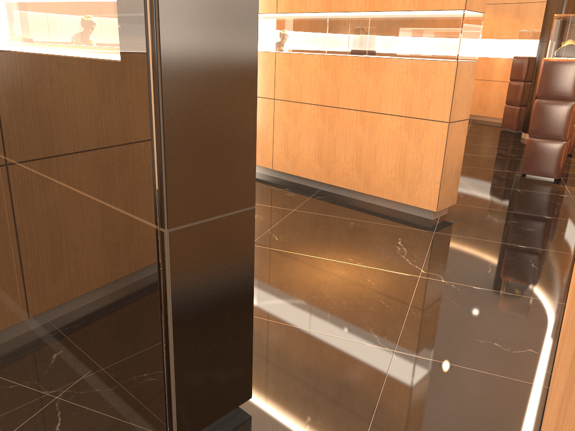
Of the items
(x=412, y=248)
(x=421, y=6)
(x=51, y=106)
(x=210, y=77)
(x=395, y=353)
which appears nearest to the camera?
(x=51, y=106)

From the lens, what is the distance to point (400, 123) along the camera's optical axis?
15.4 ft

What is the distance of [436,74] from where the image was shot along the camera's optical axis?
436cm

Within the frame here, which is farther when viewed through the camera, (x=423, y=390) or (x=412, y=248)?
(x=412, y=248)

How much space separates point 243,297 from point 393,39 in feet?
11.3

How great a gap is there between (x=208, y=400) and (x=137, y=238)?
0.79 metres

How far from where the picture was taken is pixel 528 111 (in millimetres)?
9505

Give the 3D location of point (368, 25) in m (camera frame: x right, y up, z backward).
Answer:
(0.77, 1.80, -4.72)

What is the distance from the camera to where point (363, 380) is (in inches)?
94.6

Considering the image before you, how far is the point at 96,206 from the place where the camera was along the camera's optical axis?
1395mm

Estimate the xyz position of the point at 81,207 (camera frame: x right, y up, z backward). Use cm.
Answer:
(-56, 2, -135)

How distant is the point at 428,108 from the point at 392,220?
1.07m

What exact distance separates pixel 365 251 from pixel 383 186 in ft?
4.07

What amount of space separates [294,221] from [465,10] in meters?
2.27

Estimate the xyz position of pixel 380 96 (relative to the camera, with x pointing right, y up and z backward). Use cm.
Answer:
(90, 114, -478)

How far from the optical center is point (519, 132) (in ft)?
34.1

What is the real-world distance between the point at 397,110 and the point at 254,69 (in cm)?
323

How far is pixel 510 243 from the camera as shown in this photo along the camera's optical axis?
13.9 feet

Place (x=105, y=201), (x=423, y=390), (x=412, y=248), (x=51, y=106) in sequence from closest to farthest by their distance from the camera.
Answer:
1. (x=51, y=106)
2. (x=105, y=201)
3. (x=423, y=390)
4. (x=412, y=248)

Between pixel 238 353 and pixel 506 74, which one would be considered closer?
pixel 238 353

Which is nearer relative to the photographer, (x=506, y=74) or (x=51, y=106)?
(x=51, y=106)

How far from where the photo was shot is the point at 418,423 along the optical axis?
7.01 ft

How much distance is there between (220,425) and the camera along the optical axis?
2.09 meters
